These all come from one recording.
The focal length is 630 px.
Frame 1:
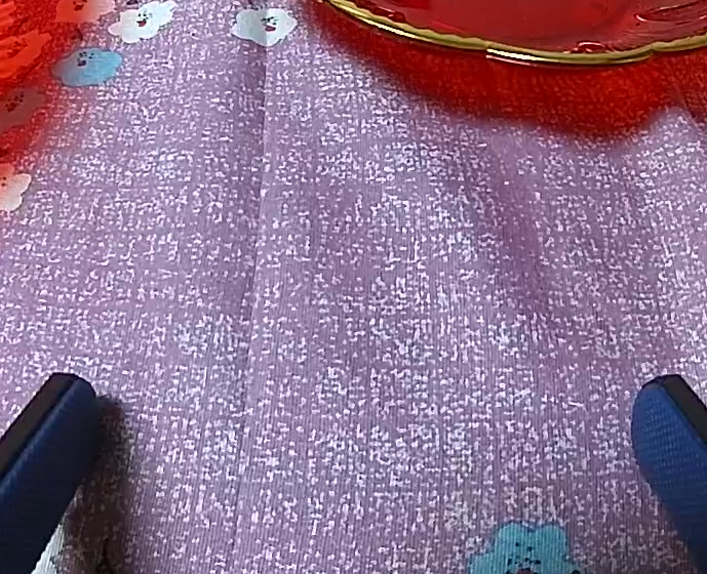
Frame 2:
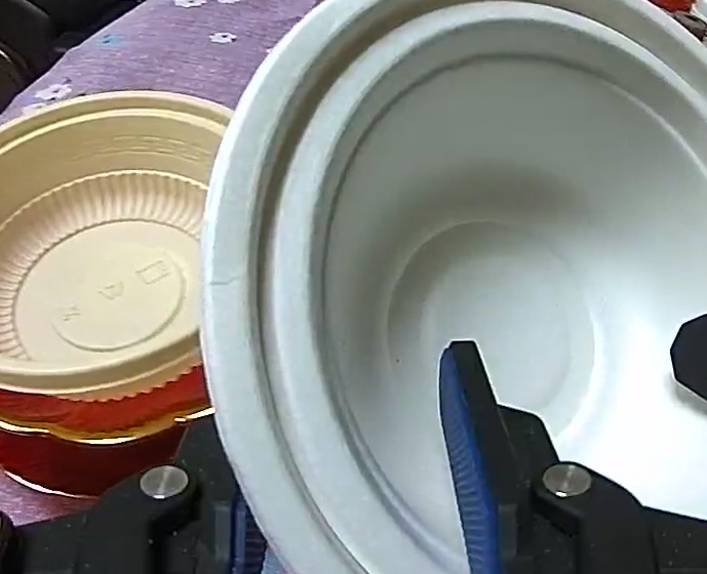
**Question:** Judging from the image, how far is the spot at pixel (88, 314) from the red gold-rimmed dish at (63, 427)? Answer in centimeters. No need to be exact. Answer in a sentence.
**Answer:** I get 7 centimetres.

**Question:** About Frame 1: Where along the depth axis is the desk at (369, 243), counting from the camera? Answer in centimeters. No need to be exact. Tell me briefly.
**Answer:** About 13 centimetres from the camera.

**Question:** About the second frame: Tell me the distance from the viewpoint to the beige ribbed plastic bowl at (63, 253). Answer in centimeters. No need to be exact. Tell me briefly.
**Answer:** Somewhere near 24 centimetres.

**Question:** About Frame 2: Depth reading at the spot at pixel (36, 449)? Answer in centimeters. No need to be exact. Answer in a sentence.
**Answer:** It's roughly 17 centimetres from the lens.

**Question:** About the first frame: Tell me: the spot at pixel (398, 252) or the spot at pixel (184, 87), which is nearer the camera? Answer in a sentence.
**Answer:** The nearer one is the spot at pixel (398, 252).

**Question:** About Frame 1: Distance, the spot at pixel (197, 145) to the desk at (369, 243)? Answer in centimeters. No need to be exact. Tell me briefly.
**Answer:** Looks like 5 centimetres.

